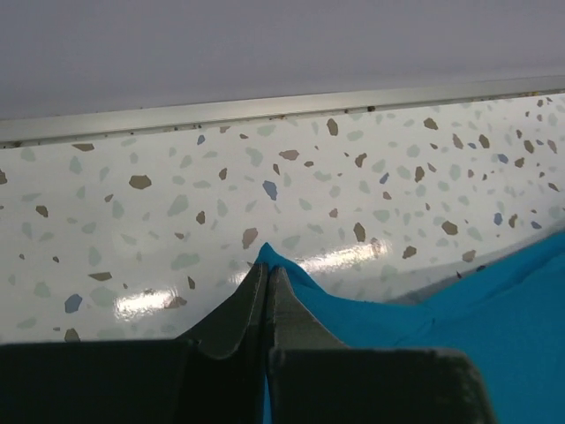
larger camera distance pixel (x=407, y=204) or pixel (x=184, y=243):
pixel (x=407, y=204)
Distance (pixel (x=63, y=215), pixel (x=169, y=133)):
0.119 m
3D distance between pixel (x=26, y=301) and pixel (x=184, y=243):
0.132 m
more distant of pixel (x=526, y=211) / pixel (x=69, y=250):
pixel (x=526, y=211)
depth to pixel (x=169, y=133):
0.335 m
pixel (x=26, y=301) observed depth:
0.276 m
